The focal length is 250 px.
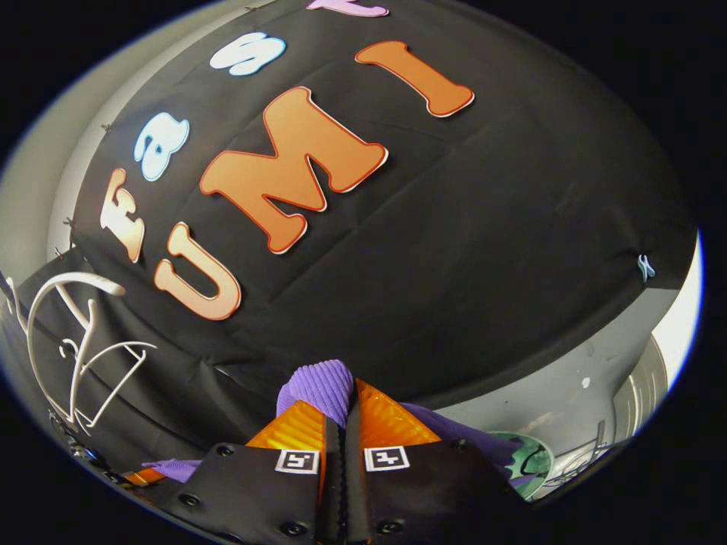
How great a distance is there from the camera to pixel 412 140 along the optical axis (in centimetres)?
44.9

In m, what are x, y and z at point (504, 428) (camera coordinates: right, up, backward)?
(0.578, -0.673, -0.628)

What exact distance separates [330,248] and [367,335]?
312 mm

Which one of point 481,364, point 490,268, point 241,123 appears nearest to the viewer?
point 241,123

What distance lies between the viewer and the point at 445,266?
581 millimetres

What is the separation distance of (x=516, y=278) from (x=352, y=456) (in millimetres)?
685

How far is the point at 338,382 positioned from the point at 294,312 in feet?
1.844

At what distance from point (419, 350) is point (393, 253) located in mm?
377

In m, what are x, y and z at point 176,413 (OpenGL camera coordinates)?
(-0.630, -0.562, -0.507)

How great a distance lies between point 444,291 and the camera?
24.13 inches

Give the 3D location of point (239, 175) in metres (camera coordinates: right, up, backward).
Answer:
(-0.290, 0.270, -0.482)

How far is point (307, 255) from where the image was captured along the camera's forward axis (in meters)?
0.573

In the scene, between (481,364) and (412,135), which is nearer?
(412,135)

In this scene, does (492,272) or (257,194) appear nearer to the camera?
(257,194)

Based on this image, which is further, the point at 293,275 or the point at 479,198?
the point at 293,275

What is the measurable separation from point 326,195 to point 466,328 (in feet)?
1.882

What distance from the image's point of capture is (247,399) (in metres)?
0.774

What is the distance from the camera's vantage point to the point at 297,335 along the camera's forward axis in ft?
2.268

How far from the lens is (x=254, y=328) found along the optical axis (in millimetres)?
687

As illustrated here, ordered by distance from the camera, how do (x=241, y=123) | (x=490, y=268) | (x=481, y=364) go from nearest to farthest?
1. (x=241, y=123)
2. (x=490, y=268)
3. (x=481, y=364)

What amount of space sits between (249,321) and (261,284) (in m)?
0.170

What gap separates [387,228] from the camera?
54.1cm

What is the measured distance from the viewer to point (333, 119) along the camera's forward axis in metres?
0.430
